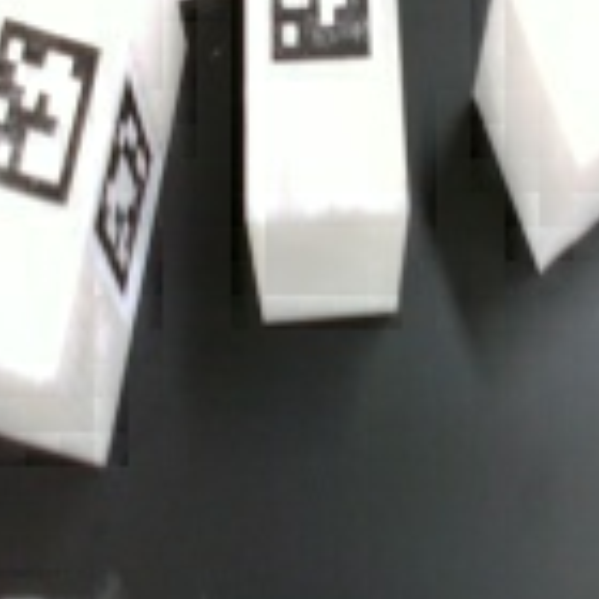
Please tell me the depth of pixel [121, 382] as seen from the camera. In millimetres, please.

154 millimetres

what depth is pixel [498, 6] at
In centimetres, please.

14.0 centimetres

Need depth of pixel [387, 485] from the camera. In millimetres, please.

145 millimetres

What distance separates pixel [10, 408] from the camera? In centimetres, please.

14.0 centimetres

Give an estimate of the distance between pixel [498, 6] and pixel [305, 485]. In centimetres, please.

7.1 centimetres

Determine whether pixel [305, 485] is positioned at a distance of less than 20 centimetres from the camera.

Yes

